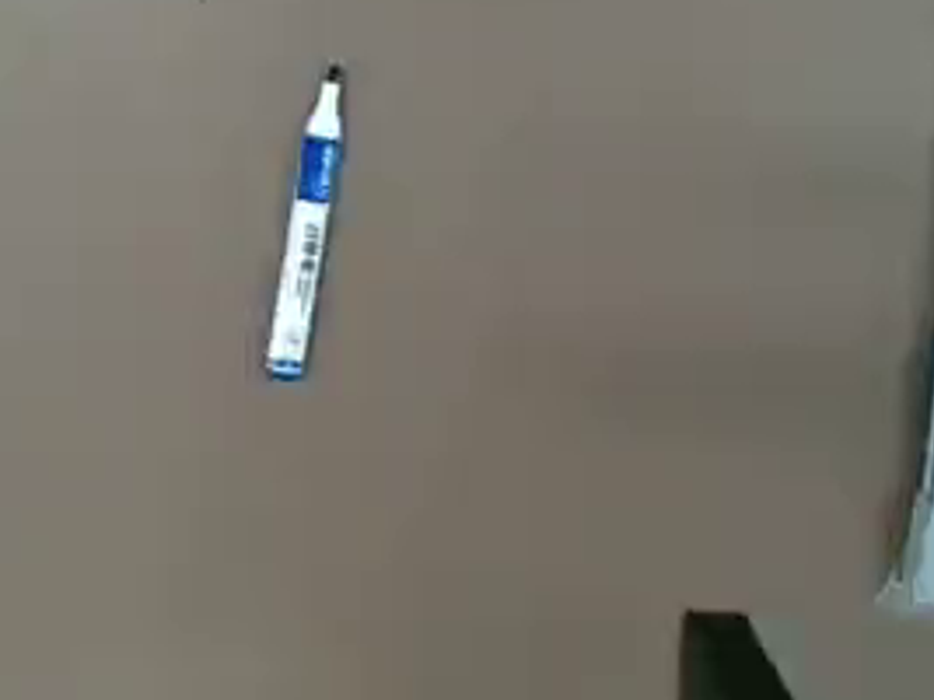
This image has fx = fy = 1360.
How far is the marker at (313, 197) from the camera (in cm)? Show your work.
True span ~ 13.7 cm
Opposite edges: (282, 381), (336, 67)
Apparent span = sqrt((336 - 282)**2 + (381 - 67)**2) = 319 px
Distance from the camera = focal length * true span / apparent span = 1360 * 13.7 / 319 = 58.4 cm
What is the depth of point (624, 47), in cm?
57.6
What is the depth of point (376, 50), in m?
0.580
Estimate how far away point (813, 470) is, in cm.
59.4
